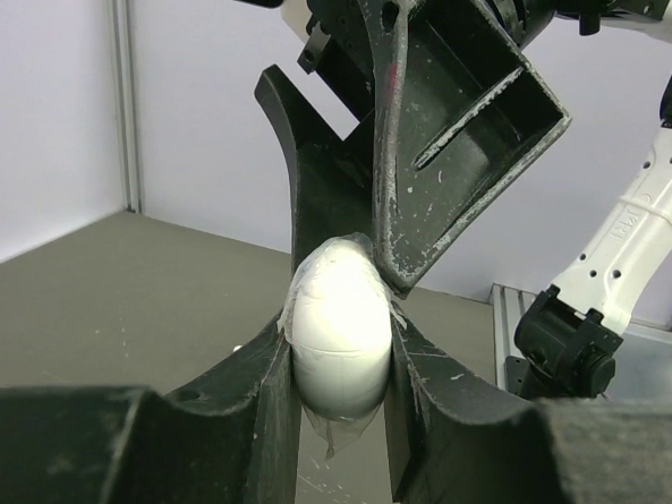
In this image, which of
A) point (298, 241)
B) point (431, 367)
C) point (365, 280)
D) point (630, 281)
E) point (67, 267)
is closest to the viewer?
point (431, 367)

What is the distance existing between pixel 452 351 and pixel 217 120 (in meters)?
0.57

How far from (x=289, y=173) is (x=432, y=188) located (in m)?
0.10

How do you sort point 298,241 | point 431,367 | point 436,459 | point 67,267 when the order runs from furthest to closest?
point 67,267
point 298,241
point 431,367
point 436,459

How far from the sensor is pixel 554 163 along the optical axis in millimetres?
675

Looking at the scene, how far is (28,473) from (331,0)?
184 millimetres

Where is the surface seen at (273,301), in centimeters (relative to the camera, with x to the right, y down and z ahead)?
(-9.0, 7.2, 64.4)

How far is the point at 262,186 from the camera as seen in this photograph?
824mm

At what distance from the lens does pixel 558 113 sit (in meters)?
0.14

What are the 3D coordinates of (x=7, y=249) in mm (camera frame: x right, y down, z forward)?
(-505, -3, 676)

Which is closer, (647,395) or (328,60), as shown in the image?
(328,60)

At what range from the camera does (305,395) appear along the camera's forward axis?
0.11m

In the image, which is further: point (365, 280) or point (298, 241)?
point (298, 241)

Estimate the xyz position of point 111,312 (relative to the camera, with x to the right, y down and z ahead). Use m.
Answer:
(-0.291, 0.078, 0.573)

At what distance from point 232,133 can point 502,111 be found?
715mm

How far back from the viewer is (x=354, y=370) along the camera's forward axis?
0.10m

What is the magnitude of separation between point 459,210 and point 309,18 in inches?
5.21

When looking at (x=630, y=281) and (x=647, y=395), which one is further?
(x=647, y=395)

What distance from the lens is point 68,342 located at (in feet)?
1.67

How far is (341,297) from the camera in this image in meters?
0.10

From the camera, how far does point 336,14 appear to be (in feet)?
0.58

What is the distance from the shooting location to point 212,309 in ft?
1.99

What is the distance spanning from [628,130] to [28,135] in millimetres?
892
